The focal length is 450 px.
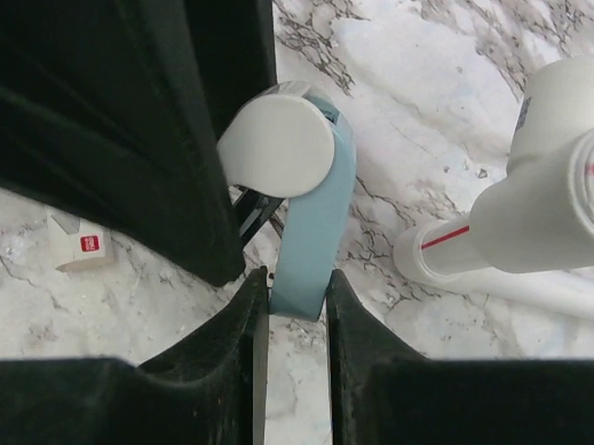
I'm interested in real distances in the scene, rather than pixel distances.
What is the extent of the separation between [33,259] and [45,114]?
0.685ft

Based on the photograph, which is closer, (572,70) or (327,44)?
(572,70)

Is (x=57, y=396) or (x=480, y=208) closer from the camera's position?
(x=57, y=396)

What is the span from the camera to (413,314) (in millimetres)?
276

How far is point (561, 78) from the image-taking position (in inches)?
4.88

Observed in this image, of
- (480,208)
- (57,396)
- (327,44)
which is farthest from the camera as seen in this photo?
(327,44)

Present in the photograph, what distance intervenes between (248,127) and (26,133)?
48mm

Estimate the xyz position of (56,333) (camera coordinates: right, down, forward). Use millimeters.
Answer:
(-136, 63, 260)

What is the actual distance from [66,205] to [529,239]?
12.0 centimetres

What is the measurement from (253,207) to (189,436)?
0.261 ft

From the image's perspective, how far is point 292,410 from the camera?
263mm

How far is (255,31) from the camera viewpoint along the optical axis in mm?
124

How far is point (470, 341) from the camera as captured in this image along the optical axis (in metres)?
0.28

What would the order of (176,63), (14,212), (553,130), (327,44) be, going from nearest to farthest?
(176,63)
(553,130)
(14,212)
(327,44)

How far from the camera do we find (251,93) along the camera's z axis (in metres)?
0.13

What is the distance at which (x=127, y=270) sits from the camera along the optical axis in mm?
269

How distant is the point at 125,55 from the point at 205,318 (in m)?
0.21

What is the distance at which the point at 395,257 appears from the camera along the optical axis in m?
0.27

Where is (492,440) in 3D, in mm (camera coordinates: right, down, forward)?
(13, 15, 30)

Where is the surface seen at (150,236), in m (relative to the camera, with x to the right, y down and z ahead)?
(-0.036, 0.003, 0.112)

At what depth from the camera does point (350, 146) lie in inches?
4.31

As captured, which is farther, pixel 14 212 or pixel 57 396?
pixel 14 212

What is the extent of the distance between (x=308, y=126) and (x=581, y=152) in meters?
0.06
